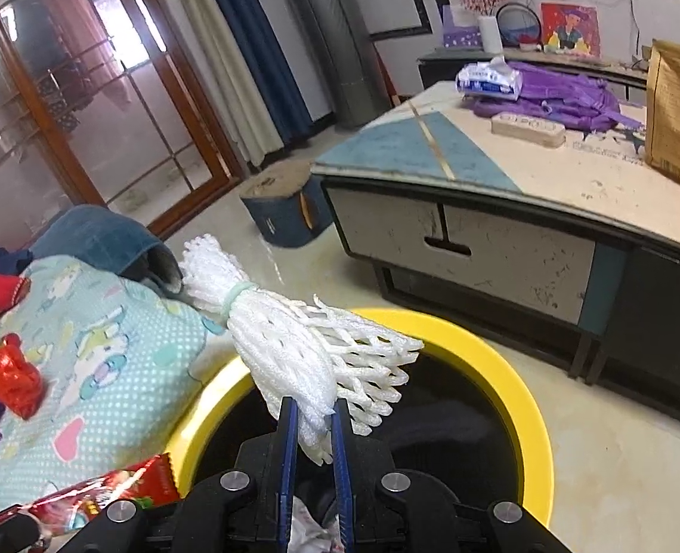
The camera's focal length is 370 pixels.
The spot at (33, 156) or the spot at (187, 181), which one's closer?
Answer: spot at (33, 156)
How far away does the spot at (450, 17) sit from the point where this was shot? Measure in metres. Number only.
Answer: 1.60
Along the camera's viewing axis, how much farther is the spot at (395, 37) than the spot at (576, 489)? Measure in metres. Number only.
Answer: 1.44
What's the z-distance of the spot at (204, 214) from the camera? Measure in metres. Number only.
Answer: 1.95
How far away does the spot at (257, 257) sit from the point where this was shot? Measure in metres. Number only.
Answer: 1.41
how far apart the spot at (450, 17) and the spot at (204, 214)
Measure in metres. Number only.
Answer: 1.80
